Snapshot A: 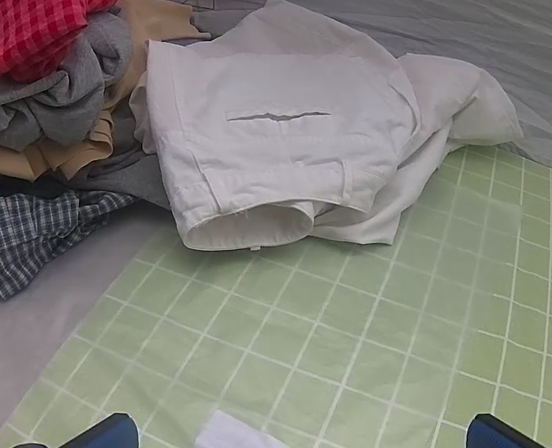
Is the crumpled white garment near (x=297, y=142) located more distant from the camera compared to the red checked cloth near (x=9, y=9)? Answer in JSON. {"value": true}
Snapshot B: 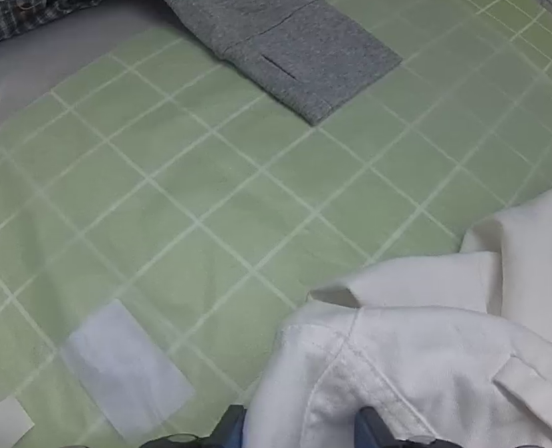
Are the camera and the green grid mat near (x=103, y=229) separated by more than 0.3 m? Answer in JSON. {"value": false}
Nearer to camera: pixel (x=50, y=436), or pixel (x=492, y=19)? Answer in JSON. {"value": "pixel (x=50, y=436)"}
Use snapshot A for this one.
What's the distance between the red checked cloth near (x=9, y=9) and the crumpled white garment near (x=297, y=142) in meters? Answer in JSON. {"value_m": 0.279}
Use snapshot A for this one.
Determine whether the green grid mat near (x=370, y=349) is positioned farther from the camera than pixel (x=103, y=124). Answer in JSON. {"value": false}
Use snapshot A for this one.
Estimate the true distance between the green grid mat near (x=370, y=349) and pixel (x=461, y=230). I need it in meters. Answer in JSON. {"value_m": 0.177}
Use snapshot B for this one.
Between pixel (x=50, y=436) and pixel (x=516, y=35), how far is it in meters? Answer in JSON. {"value_m": 0.437}
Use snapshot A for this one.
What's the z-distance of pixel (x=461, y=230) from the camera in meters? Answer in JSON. {"value_m": 0.468}
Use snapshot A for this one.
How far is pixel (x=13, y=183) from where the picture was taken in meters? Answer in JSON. {"value_m": 0.445}
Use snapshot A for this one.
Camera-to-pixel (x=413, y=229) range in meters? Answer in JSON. {"value_m": 0.468}
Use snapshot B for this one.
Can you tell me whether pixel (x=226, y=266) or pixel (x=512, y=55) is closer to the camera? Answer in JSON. {"value": "pixel (x=226, y=266)"}
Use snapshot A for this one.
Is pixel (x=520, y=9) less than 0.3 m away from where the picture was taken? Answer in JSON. {"value": false}
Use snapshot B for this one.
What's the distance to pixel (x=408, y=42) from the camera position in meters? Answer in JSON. {"value_m": 0.338}
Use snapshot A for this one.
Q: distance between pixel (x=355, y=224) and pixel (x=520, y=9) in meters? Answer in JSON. {"value_m": 0.352}
